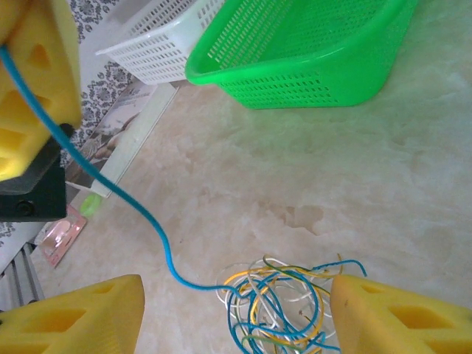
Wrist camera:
Q1. How far is the green basket at column 274, row 53 laterally from where the fingertips are?
A. left: 6.1 cm
B. right: 6.1 cm
A1. B

Q2. In gripper terms, how much left/right and up/down until the tool tip points at the white basket at column 169, row 27?
A. left: 8.4 cm, then up: 8.8 cm
B. left: 8.4 cm, then down: 8.8 cm
C. right: 8.4 cm, then down: 8.8 cm
D. right: 8.4 cm, then up: 8.8 cm
A2. A

Q3. What's the gripper-frame vertical offset between the gripper's line and the green basket at column 274, row 53?
A. up: 5.4 cm
B. down: 5.4 cm
A3. A

Q4. What's the range from the camera to the green basket at column 274, row 53?
A. 23.7 cm
B. 84.4 cm
C. 12.6 cm
D. 44.7 cm
A4. D

